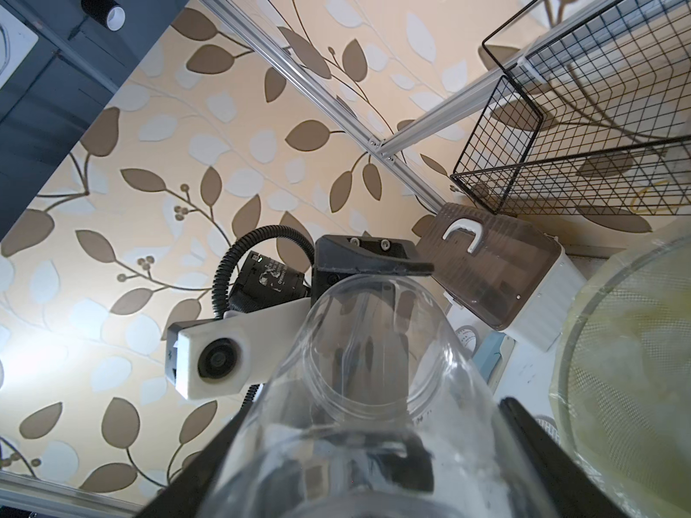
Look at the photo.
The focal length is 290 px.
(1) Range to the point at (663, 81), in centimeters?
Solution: Depth: 26.0 centimeters.
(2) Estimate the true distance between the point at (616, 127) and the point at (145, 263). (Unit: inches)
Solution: That's roughly 35.9 inches.
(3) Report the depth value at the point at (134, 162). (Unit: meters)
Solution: Roughly 0.702 meters from the viewpoint.
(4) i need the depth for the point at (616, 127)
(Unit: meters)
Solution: Close to 0.326 meters.
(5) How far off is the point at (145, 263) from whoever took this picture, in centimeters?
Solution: It's about 73.0 centimeters away.
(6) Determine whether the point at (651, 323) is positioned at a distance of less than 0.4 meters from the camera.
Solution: yes
